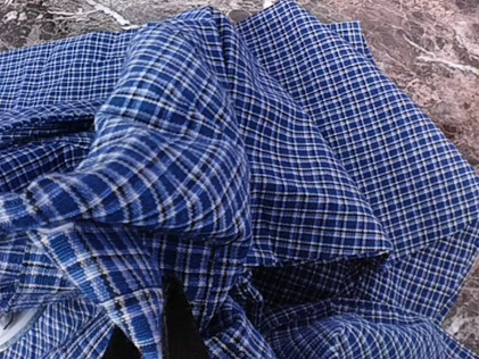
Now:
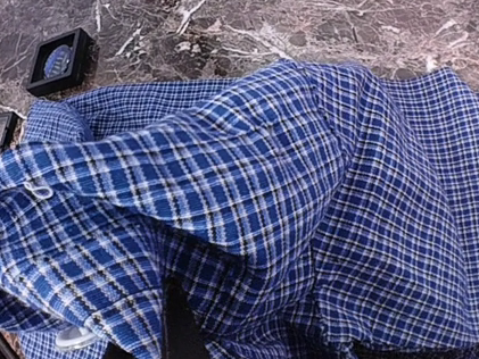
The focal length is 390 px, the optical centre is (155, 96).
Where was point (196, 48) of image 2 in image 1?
[22, 16]
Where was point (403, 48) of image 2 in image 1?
out of view
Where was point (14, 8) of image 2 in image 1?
out of view
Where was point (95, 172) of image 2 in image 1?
moved
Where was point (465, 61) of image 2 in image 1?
out of view
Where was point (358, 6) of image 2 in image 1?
out of view
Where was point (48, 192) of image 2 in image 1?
moved
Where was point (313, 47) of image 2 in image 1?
out of view
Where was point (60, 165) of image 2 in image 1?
moved
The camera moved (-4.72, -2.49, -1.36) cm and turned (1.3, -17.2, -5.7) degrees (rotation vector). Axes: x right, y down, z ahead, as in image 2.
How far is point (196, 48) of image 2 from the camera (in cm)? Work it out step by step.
Same point in image 1: (22, 16)
Lens distortion: too large to triangulate
Depth ≈ 36.5 cm
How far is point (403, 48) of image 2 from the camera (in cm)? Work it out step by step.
Same point in image 1: out of view, so can't triangulate
Depth ≈ 26.3 cm
